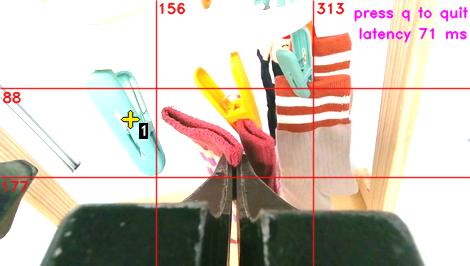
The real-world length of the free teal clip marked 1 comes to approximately 58 millimetres.
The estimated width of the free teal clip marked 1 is 20 millimetres.
